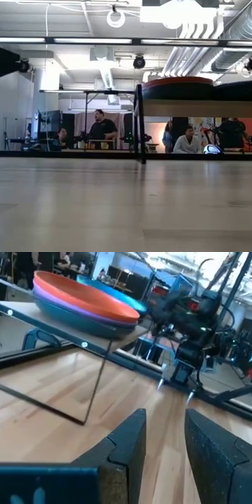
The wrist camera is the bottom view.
The off-center distance of the purple plate at [80, 308] from the gripper centerline is 11 centimetres to the left.
The z-distance from the camera to the purple plate at [80, 308] is 34 centimetres.
